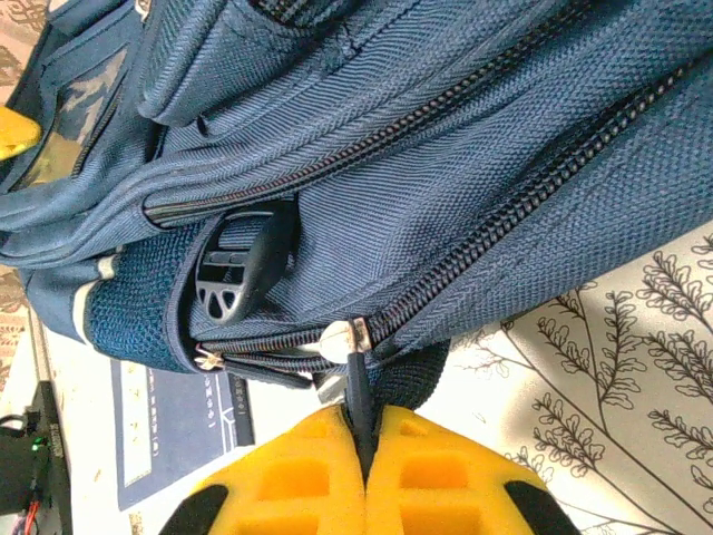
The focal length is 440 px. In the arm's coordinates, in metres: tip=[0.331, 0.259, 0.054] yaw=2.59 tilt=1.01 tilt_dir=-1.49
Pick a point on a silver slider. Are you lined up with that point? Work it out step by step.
Silver slider: at (343, 338)
Spot straight below the gripper: (466, 425)
Error right in the image ≈ -0.003 m
Error up in the image ≈ 0.020 m
Image right, in the arm's axes = (cos(yaw), sin(yaw)) = (cos(2.59), sin(2.59)) = (-0.852, 0.524)
Image up, in the arm's axes = (-sin(yaw), cos(yaw)) = (-0.524, -0.852)
Move = error right * image right + error up * image up = -0.003 * (-0.852, 0.524) + 0.020 * (-0.524, -0.852) = (-0.008, -0.019) m
New position = tip + move = (0.331, 0.259) + (-0.008, -0.019) = (0.323, 0.240) m
Length of the move = sqrt((-0.008)^2 + (-0.019)^2) = 0.021 m
Lined up (within 0.02 m)? 0.021 >= 0.02, so no
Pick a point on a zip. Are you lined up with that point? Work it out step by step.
Zip: at (491, 231)
Spot straight below the gripper: (466, 425)
Error right in the image ≈ 0.033 m
Error up in the image ≈ 0.038 m
Image right, in the arm's axes = (cos(yaw), sin(yaw)) = (cos(2.59), sin(2.59)) = (-0.852, 0.524)
Image up, in the arm's axes = (-sin(yaw), cos(yaw)) = (-0.524, -0.852)
Move = error right * image right + error up * image up = 0.033 * (-0.852, 0.524) + 0.038 * (-0.524, -0.852) = (-0.048, -0.015) m
New position = tip + move = (0.331, 0.259) + (-0.048, -0.015) = (0.283, 0.244) m
Length of the move = sqrt((-0.048)^2 + (-0.015)^2) = 0.050 m
Lined up (within 0.02 m)? 0.050 >= 0.02, so no
